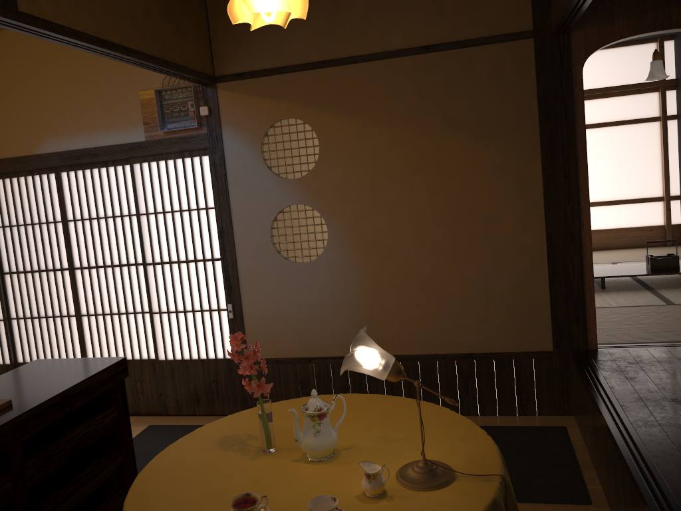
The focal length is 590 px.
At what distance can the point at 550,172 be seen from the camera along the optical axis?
3728 mm

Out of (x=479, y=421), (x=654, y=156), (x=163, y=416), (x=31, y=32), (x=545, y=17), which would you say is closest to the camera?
(x=31, y=32)

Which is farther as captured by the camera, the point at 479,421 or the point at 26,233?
the point at 26,233

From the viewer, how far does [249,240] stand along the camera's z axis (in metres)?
4.25

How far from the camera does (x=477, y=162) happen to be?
3.83 metres

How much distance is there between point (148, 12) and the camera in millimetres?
3361

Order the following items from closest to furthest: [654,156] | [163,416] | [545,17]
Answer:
[545,17] → [163,416] → [654,156]

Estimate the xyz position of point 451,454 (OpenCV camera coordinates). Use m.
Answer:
(0.39, 0.76, 2.08)

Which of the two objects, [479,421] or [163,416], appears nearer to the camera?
[479,421]

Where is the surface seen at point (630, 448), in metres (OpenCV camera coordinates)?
(1.24, 0.90, 2.52)

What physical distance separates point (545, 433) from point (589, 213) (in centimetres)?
140

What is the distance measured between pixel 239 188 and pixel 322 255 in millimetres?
765

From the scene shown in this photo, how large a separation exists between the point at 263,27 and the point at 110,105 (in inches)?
51.4

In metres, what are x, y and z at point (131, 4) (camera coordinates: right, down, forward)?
(-1.13, -1.27, 3.19)

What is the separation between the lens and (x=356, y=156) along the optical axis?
13.1 feet

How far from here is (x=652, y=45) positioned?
36.7ft

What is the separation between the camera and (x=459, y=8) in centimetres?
374

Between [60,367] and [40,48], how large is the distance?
2.86 m

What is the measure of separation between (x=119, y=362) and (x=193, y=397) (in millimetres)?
1955

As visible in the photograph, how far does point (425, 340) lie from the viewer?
4.05 m

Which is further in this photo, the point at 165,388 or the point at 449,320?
the point at 165,388

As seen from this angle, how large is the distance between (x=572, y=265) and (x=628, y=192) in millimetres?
8732

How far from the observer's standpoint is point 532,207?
3.79m
